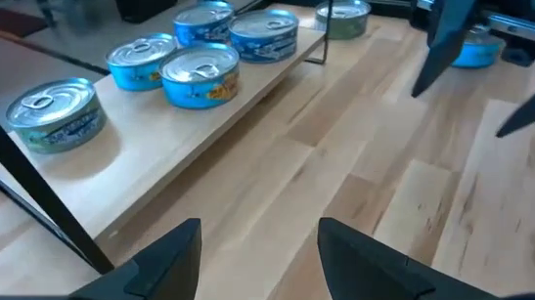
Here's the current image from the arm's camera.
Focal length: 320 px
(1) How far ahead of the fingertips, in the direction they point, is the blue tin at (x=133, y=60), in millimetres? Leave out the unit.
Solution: 284
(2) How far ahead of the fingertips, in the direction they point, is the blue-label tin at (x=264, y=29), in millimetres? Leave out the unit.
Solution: 317
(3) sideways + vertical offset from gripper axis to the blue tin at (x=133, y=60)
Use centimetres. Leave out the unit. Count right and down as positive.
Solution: [-12.6, -6.0]
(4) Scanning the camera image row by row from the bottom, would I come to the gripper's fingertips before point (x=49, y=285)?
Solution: no
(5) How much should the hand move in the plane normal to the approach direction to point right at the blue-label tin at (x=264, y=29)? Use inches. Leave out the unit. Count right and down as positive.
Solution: [0.9, -3.7]
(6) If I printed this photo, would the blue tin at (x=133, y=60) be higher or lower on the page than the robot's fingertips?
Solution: higher
